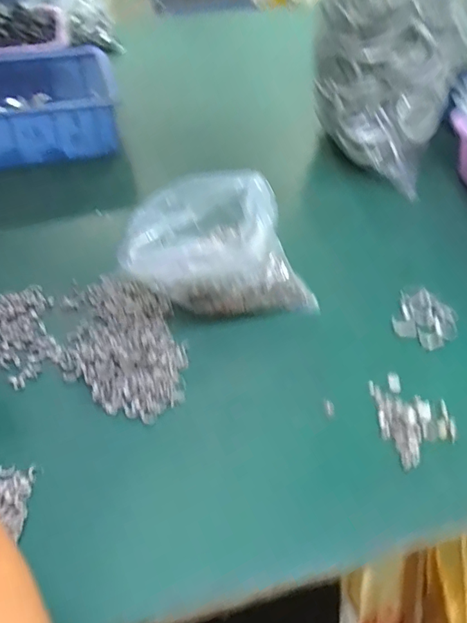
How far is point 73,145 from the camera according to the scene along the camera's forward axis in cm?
76.6

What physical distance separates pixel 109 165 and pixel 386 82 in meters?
0.415

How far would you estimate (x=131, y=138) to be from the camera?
1070 mm

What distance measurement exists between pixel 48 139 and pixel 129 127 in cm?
33.7

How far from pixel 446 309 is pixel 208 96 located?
0.817 m

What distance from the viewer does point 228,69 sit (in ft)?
3.520

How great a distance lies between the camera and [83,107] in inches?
27.98

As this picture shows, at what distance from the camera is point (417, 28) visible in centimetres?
53.3

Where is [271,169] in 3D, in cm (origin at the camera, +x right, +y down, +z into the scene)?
(12.1, -45.6, 154.9)

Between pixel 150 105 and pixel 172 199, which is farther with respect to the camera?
pixel 150 105

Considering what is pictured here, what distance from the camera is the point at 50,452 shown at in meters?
0.388

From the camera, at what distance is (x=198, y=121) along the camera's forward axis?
1162 millimetres

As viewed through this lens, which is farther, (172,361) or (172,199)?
(172,199)

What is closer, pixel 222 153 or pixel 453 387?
pixel 453 387

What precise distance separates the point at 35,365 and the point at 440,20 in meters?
0.581

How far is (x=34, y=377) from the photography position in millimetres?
446

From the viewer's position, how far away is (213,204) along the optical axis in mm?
516

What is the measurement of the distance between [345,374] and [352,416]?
3.9 cm

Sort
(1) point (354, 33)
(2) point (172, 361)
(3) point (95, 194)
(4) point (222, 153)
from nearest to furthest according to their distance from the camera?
1. (2) point (172, 361)
2. (1) point (354, 33)
3. (3) point (95, 194)
4. (4) point (222, 153)

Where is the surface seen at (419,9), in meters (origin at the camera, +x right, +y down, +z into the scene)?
(0.202, -0.329, 0.525)

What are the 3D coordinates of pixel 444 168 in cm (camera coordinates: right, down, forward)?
(27.6, -18.6, 62.9)

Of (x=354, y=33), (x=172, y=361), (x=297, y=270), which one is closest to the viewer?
(x=172, y=361)

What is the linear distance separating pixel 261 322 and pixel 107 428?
0.175 meters
